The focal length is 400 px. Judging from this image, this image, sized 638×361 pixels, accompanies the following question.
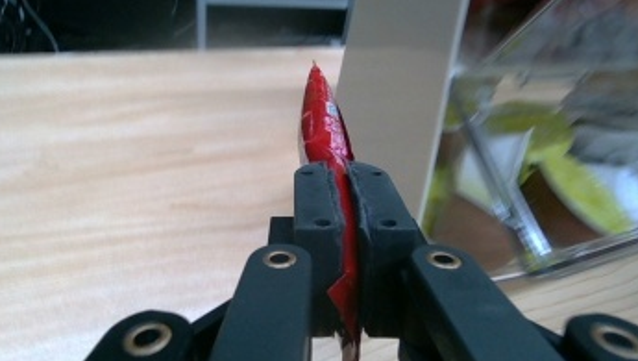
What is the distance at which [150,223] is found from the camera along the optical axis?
246 mm

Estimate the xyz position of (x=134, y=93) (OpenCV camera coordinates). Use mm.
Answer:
(-167, -78, 352)

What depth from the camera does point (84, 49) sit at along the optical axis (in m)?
1.67

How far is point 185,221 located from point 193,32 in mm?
1759

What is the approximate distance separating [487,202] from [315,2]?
6.017 feet

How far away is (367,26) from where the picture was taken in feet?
0.76

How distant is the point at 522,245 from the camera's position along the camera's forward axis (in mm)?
164

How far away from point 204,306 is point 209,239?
4.5 cm

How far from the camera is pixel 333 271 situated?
79 millimetres

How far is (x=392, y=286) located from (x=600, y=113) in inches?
10.91

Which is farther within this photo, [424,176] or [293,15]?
[293,15]

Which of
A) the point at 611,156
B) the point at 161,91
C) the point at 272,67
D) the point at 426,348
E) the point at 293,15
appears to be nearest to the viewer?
the point at 426,348

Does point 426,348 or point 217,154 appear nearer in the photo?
point 426,348

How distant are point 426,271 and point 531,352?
20mm

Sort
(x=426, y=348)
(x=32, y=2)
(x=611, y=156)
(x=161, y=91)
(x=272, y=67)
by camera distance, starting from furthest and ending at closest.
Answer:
(x=32, y=2)
(x=272, y=67)
(x=161, y=91)
(x=611, y=156)
(x=426, y=348)

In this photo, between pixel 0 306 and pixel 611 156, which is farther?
pixel 611 156

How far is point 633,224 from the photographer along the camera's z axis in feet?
0.65

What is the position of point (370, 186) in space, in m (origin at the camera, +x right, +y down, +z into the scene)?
(0.012, 0.001, 0.095)

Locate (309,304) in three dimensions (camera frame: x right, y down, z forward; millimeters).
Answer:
(-1, 19, 61)

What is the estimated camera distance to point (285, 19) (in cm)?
209.5

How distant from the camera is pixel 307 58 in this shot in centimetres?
47.1

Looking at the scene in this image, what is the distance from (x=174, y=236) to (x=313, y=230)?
0.19 meters

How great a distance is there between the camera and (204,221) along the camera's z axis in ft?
0.84
